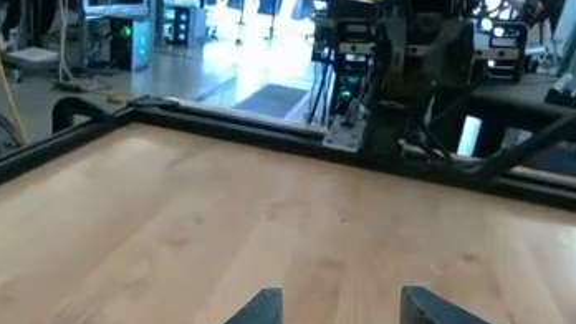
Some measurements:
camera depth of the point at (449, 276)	488 mm.
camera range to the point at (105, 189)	567 mm.
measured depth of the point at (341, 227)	560 mm.
